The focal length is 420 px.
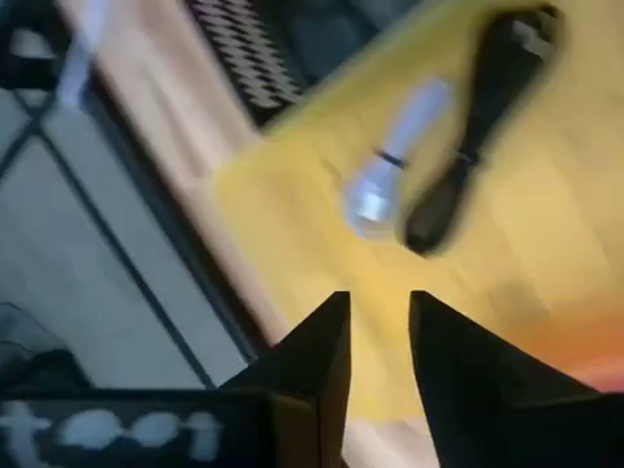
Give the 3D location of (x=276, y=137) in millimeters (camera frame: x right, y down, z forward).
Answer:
(-20, -55, 240)

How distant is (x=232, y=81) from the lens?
0.246 m

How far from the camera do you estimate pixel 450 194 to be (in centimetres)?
24.2

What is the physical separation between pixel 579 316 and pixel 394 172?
5.62 inches

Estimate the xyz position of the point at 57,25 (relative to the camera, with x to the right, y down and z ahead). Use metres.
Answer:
(-0.208, -0.171, 0.361)

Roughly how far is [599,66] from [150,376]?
2161 millimetres

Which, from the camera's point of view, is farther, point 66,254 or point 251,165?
point 66,254

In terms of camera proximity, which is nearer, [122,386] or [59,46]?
[59,46]

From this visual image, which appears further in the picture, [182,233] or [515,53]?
[182,233]

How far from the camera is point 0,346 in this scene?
2.560 m

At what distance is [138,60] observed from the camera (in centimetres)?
34.1

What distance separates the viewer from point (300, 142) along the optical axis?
268 millimetres

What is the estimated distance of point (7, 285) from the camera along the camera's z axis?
2.375m

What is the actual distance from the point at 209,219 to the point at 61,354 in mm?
2397

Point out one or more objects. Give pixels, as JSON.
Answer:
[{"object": "dark cable", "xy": [472, 143]}]

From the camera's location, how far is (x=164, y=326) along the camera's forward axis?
1.828 m

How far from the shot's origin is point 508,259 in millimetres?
251

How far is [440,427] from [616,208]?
0.660 feet
